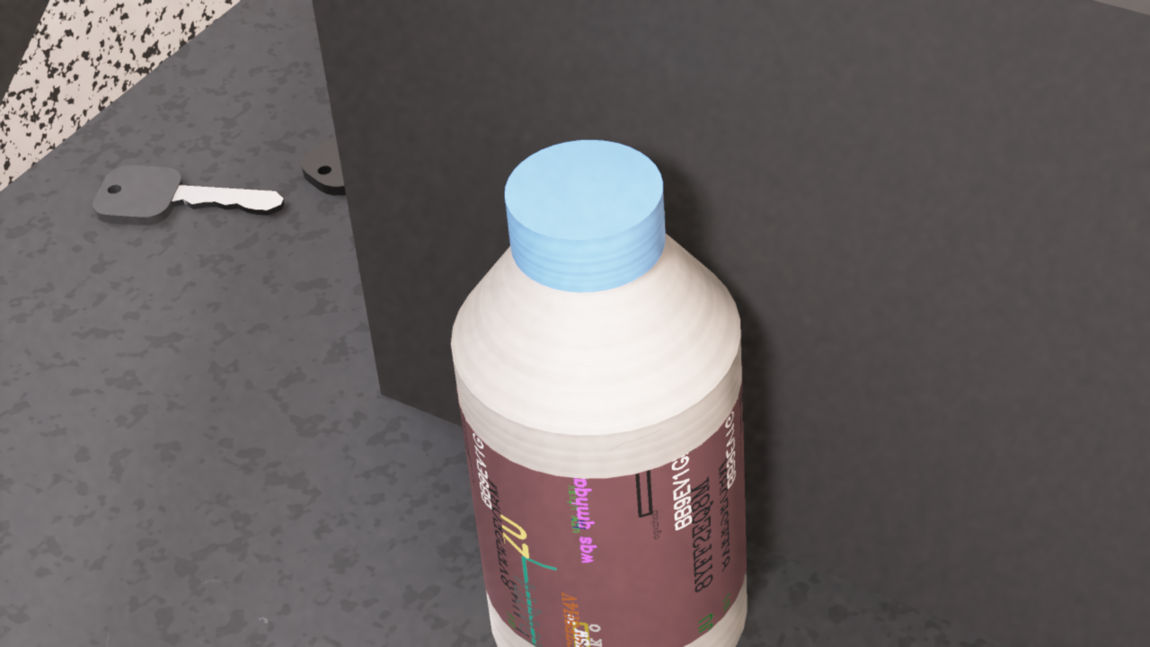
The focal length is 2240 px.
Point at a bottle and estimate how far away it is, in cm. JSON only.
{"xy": [603, 416], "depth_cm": 42.6}
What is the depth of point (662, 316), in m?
0.428
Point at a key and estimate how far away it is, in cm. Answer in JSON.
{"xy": [166, 191], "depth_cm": 62.2}
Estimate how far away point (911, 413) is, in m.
0.459
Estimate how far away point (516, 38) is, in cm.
45.4
